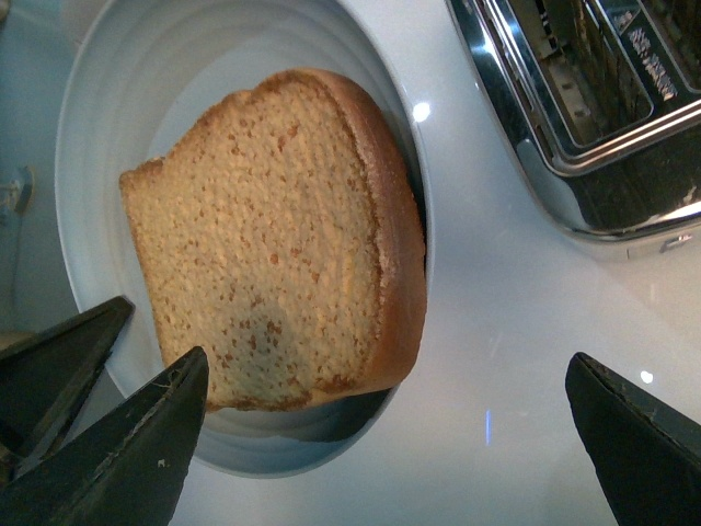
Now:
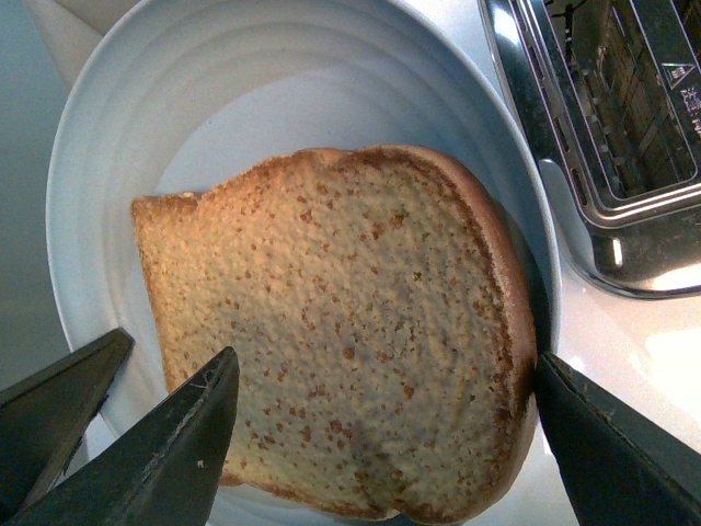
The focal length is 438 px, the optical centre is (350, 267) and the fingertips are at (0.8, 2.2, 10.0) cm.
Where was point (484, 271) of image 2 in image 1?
[351, 150]
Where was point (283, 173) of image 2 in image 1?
[217, 119]
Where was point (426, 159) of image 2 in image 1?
[306, 72]
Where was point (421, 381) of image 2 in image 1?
[322, 264]
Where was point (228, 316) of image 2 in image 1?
[192, 255]
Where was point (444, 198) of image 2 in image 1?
[320, 100]
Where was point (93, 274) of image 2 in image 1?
[99, 250]
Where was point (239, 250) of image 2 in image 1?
[194, 194]
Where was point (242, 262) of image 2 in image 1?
[197, 204]
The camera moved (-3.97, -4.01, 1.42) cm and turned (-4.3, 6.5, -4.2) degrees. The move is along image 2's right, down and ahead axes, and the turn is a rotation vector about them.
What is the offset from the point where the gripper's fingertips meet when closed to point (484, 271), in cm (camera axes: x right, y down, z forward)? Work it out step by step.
In image 1: (351, 150)
Lens distortion: small
Corrected for the turn = (351, 150) rotated by (4.3, -6.5, 4.2) degrees = (311, 112)
Parallax in x = 311 − 484 = -173 px
Pixels from centre = 311 − 350 = -39 px
Depth = (focal length × move right − pixels from centre × move ahead) ÷ parallax = (438 × (-3.97) − (-39) × 1.42) ÷ (-173) = (-1738.86 − (-55.38)) ÷ (-173) = -1683.48 ÷ (-173) = 9.7 cm
Right of the camera = (x − centre x) × depth ÷ focal length = (484 − 350) × 9.7 ÷ 438 = 3.0 cm
Down from the camera = (y − centre y) × depth ÷ focal length = (271 − 267) × 9.7 ÷ 438 = 0.1 cm
From the fingertips = (right, down, depth) − fingertips = (3.0, 0.1, 9.7) − (0.8, 2.2, 10.0) = (2.2, -2.1, -0.3) cm
Would the fingertips close on that exact spot? no
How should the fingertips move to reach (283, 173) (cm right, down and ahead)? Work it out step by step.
In image 1: (217, 119)
Lens distortion: small
Corrected for the turn = (217, 119) rotated by (4.3, -6.5, 4.2) degrees = (169, 62)
Parallax in x = 169 − 283 = -114 px
Pixels from centre = 169 − 350 = -181 px
Depth = (focal length × move right − pixels from centre × move ahead) ÷ parallax = (438 × (-3.97) − (-181) × 1.42) ÷ (-114) = (-1738.86 − (-257.02)) ÷ (-114) = -1481.84 ÷ (-114) = 13.0 cm
Right of the camera = (x − centre x) × depth ÷ focal length = (283 − 350) × 13.0 ÷ 438 = -2.0 cm
Down from the camera = (y − centre y) × depth ÷ focal length = (173 − 267) × 13.0 ÷ 438 = -2.8 cm
From the fingertips = (right, down, depth) − fingertips = (-2.0, -2.8, 13.0) − (0.8, 2.2, 10.0) = (-2.8, -5.0, 3.0) cm
Would the fingertips close on that exact spot? no
